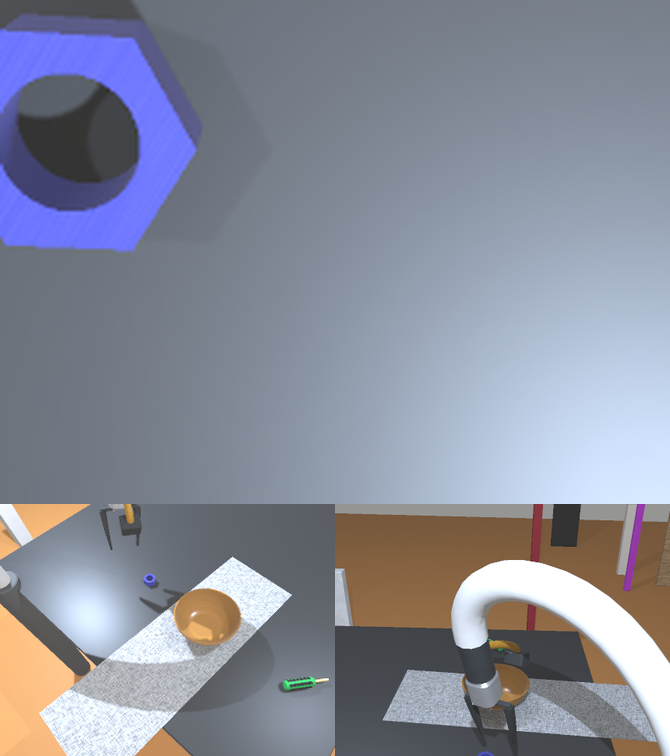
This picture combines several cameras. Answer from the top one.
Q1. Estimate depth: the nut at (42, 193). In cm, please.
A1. 22.0 centimeters.

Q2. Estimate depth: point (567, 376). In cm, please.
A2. 24.5 centimeters.

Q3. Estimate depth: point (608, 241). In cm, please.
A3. 23.8 centimeters.

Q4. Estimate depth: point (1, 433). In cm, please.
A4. 24.5 centimeters.

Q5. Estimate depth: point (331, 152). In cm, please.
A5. 23.2 centimeters.

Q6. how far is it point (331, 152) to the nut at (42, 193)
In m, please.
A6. 0.046 meters.

